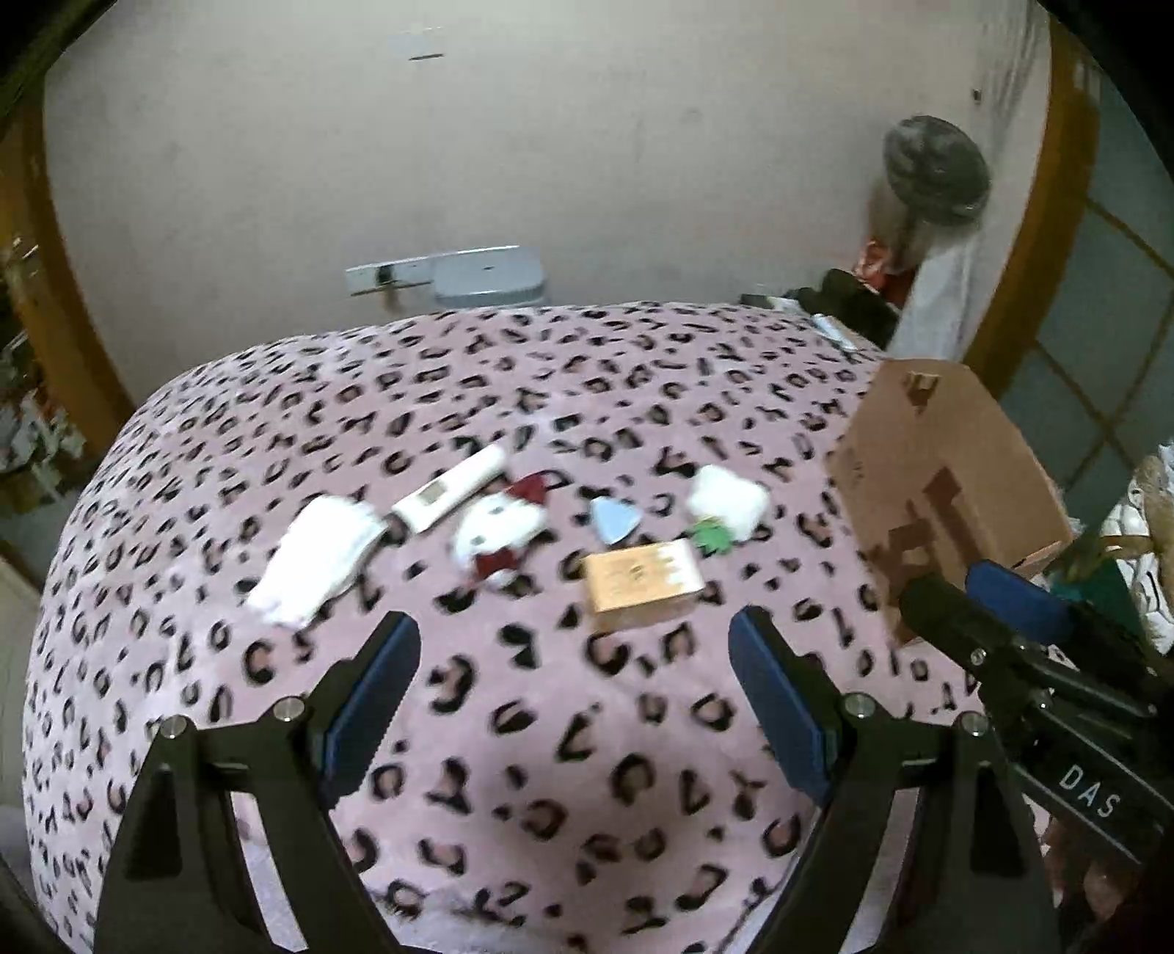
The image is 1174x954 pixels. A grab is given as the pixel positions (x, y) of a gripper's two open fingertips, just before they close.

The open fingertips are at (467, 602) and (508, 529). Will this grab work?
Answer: No

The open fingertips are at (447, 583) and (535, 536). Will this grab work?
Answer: No

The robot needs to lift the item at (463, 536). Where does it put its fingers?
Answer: [[453, 529], [542, 568]]

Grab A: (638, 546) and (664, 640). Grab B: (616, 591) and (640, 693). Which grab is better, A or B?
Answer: A

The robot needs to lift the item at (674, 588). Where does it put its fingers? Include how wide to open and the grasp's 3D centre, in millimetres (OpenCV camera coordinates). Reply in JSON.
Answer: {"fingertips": [[577, 561], [612, 647]], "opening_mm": 76, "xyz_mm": [14, 83, 334]}

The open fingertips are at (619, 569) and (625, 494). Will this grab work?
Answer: No

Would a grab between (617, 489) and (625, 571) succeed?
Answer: No

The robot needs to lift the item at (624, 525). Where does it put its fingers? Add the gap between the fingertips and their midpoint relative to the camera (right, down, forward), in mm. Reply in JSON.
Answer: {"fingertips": [[576, 519], [649, 535]], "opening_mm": 63, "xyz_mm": [32, 30, 385]}

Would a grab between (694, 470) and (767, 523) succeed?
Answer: Yes

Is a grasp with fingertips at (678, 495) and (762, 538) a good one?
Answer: Yes

